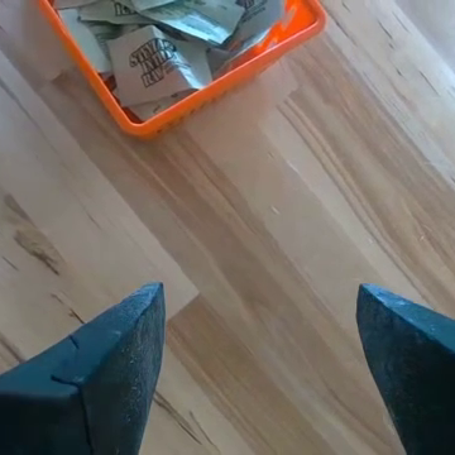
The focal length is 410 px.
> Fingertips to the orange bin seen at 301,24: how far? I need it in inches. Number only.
6.0
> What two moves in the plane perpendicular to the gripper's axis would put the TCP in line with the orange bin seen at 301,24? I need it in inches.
right by 1.0, up by 3.1
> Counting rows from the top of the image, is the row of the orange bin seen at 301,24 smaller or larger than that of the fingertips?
smaller
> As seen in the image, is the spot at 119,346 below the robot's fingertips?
yes
